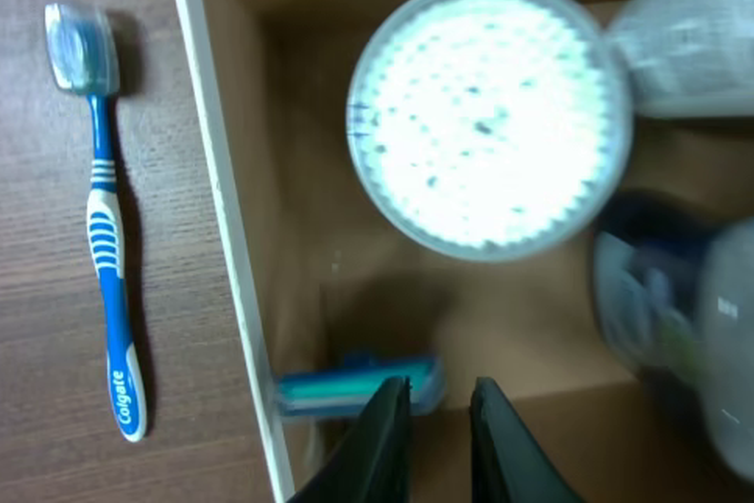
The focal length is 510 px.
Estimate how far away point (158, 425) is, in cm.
23.5
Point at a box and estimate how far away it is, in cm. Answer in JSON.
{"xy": [341, 290], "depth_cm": 23.2}
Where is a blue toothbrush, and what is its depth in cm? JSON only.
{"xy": [78, 30], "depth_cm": 19.0}
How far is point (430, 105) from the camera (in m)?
0.144
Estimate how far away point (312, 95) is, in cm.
21.8
